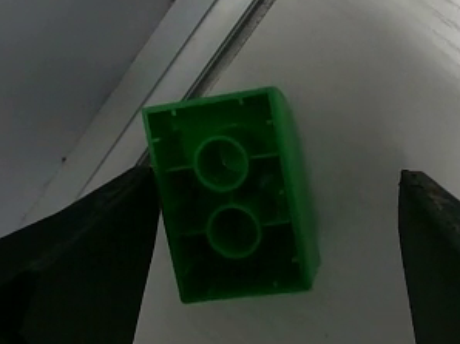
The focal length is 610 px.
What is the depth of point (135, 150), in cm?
16.8
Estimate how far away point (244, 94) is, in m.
0.133
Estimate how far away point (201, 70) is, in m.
0.162
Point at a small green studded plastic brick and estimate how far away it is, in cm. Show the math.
Position in the image: (224, 151)
Edge pixels: (215, 97), (252, 296)
Size in the image = √((252 − 215)² + (296 − 97)²) = 202 px
True size ≈ 4.6 cm
Depth = focal length × true size / size in the image = 610 × 4.6 / 202 = 13.9 cm
